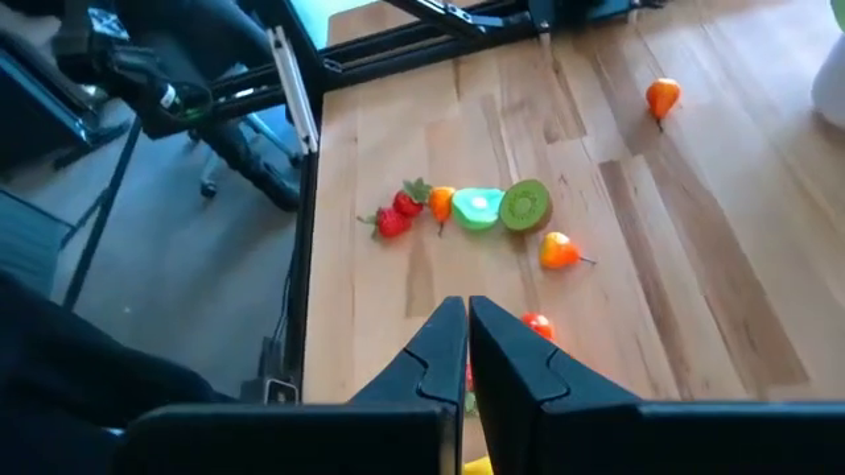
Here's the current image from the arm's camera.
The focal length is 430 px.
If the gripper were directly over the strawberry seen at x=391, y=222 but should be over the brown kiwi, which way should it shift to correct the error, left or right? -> right
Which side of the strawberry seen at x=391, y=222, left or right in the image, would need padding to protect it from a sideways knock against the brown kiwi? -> right
